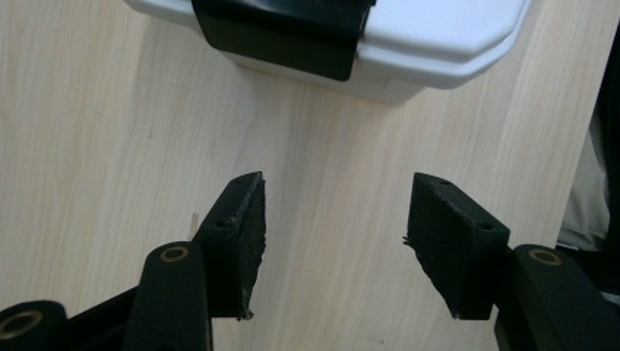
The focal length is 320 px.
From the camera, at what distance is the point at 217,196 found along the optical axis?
0.275 metres

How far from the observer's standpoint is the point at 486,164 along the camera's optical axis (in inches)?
9.88

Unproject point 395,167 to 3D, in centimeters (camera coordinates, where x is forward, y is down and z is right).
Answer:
(25.8, -0.7, 6.9)

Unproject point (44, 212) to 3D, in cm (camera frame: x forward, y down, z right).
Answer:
(29.5, 3.5, -24.9)

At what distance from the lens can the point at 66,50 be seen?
0.286 metres

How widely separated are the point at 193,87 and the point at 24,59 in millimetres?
168

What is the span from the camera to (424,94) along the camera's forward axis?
0.254m

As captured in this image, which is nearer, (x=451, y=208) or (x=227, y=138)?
(x=451, y=208)

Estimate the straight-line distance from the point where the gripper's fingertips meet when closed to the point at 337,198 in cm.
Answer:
15.2

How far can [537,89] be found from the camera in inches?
9.65

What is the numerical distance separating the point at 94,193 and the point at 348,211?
23.1 centimetres

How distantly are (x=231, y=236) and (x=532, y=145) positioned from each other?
0.263m

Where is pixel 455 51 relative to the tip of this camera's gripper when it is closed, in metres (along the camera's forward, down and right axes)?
(0.001, -0.052, 0.043)

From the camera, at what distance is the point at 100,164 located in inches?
11.26

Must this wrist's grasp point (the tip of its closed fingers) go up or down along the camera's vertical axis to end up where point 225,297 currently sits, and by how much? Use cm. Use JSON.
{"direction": "down", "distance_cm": 2.1}

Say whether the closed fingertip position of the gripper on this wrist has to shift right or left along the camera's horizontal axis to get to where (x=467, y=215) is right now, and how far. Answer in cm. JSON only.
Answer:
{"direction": "right", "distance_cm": 2.8}

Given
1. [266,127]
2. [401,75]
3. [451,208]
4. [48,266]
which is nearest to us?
[451,208]

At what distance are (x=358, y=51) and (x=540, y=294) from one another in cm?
10.0

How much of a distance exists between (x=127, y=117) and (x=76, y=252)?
135 mm

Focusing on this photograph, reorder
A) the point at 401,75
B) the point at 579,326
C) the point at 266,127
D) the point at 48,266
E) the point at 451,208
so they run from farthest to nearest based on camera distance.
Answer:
the point at 48,266 → the point at 266,127 → the point at 401,75 → the point at 451,208 → the point at 579,326

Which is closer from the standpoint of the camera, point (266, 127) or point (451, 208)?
point (451, 208)

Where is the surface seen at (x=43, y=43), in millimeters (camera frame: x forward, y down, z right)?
(289, -122, -245)

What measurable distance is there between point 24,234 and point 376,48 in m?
0.361

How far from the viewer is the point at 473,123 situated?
25.1 cm

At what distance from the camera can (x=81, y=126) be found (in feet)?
0.942

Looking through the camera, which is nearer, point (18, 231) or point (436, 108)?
point (436, 108)

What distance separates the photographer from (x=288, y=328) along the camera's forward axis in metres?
0.273
